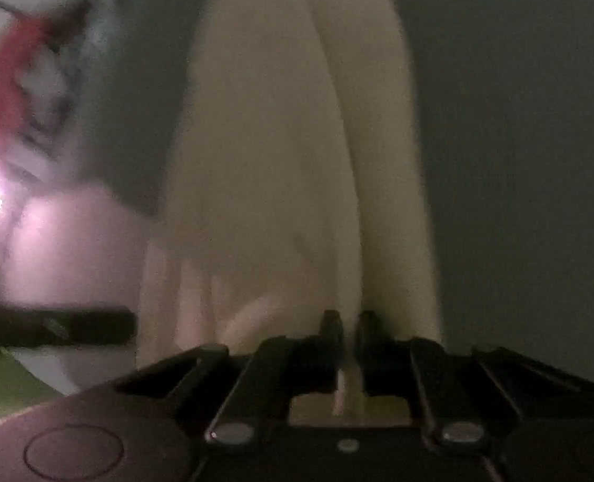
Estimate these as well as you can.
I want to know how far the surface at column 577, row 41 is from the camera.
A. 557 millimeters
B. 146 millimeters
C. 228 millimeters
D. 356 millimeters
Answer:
B. 146 millimeters
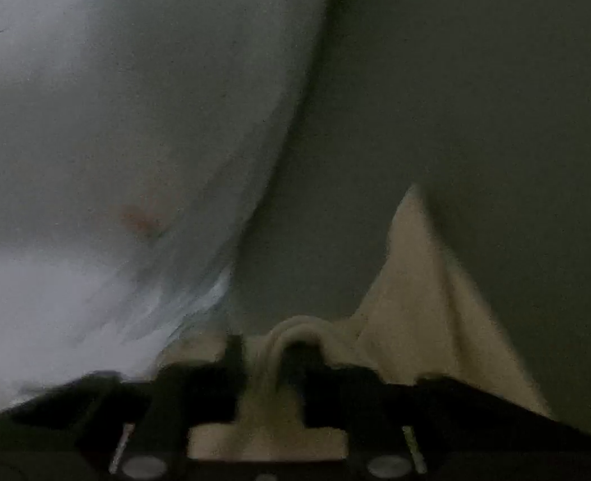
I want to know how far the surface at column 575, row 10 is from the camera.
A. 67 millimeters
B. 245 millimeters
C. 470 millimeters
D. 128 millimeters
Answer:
D. 128 millimeters
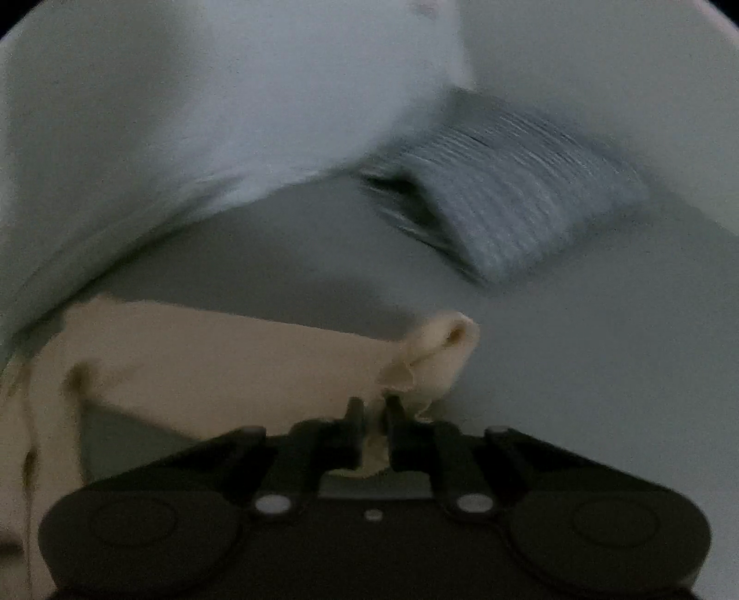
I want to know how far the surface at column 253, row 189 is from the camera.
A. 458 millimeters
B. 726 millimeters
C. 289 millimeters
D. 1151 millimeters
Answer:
A. 458 millimeters
